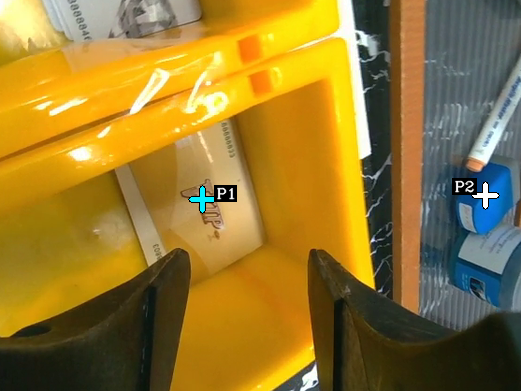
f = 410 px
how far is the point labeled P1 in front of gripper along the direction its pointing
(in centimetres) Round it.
~5 cm
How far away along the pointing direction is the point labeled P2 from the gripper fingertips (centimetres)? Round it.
~11 cm
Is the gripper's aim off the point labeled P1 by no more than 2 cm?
No
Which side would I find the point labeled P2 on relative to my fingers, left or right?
Right
